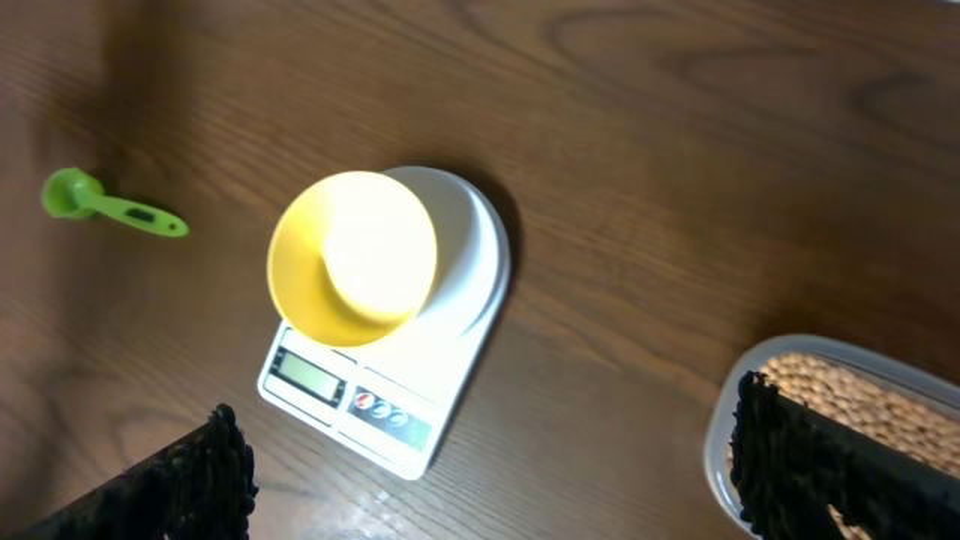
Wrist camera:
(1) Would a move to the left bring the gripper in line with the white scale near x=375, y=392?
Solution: yes
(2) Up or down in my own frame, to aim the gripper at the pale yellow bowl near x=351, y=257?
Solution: down
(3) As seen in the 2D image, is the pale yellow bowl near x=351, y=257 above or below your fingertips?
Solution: above
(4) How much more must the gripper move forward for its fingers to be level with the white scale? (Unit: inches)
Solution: 8.7 in
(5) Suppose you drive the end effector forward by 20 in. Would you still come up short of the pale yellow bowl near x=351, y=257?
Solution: no
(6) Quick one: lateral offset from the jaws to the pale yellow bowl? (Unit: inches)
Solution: left: 3.7 in
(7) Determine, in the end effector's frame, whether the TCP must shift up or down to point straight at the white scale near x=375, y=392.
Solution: down
